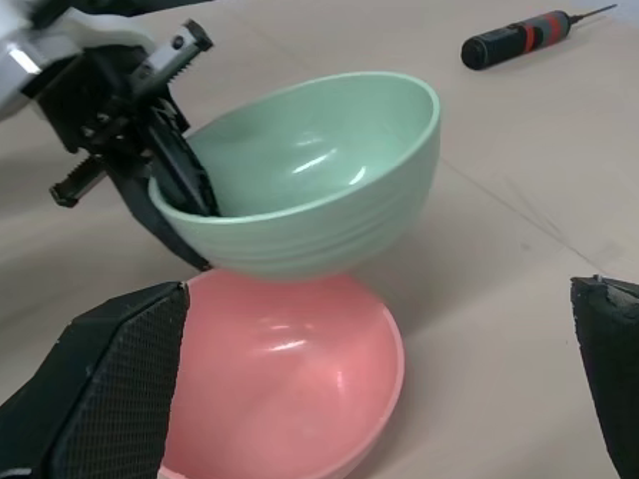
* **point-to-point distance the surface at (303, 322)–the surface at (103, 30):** 179 millimeters
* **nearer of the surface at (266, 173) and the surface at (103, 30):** the surface at (103, 30)
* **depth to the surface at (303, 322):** 319 millimeters
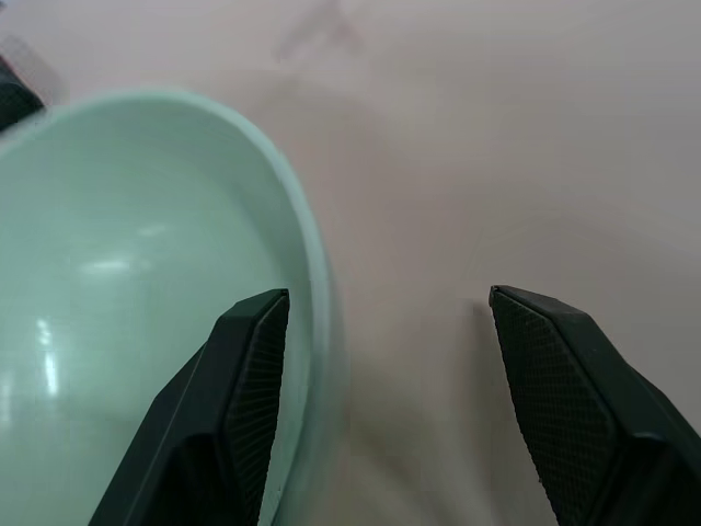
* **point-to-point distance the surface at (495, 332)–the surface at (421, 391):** 24 millimeters
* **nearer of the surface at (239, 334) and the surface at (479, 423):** the surface at (239, 334)
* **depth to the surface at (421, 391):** 110 millimeters
